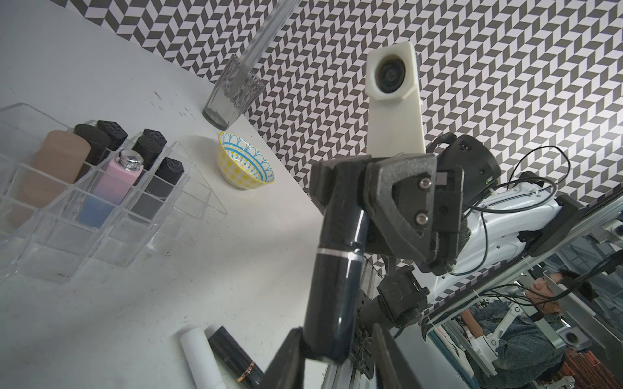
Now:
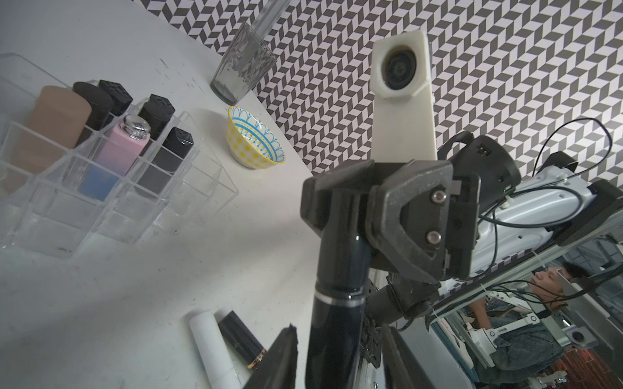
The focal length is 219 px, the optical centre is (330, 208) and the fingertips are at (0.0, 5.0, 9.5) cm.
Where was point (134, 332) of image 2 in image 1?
[127, 350]
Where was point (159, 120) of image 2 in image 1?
[152, 152]
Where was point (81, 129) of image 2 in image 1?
[81, 166]
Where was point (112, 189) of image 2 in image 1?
[108, 217]
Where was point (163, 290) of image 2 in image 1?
[155, 310]
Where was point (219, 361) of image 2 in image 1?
[209, 375]
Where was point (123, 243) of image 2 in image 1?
[117, 266]
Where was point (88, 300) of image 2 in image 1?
[84, 322]
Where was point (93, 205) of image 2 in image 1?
[90, 233]
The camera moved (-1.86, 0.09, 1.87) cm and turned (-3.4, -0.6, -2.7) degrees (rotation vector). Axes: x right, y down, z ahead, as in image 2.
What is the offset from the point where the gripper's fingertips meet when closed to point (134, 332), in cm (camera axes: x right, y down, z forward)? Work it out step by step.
Same point in image 1: (127, 350)
Lens distortion: small, but non-square pixels can throw off triangulation
Depth ≈ 16.5 cm
Right of the camera ≈ -14.9 cm
Down from the camera ≈ 8.7 cm
From the fingertips = (right, down, depth) - fingertips = (-14.9, 8.7, 16.5) - (0.0, 5.0, 9.5) = (-14.9, 3.7, 7.0) cm
If I closed now, would that point be between the fingertips? no
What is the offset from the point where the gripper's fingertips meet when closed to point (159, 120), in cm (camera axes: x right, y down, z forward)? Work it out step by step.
Same point in image 1: (152, 152)
Lens distortion: small, but non-square pixels can throw off triangulation
Depth ≈ 19.7 cm
Right of the camera ≈ -15.5 cm
Down from the camera ≈ -7.5 cm
From the fingertips = (right, down, depth) - fingertips = (-15.5, -7.5, 19.7) - (0.0, 5.0, 9.5) = (-15.5, -12.5, 10.2) cm
If I closed now, would that point be between the fingertips? no
